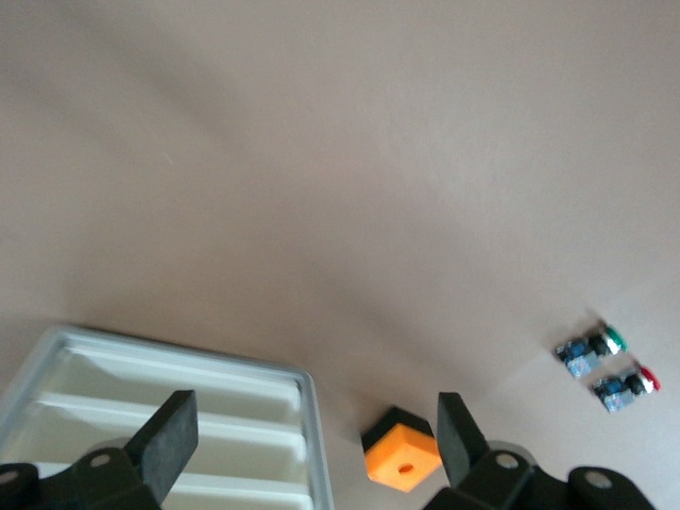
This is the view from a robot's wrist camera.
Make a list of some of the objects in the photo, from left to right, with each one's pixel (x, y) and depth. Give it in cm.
- white plastic tray: [80, 391]; 39.4 cm
- orange and black block: [401, 449]; 52.5 cm

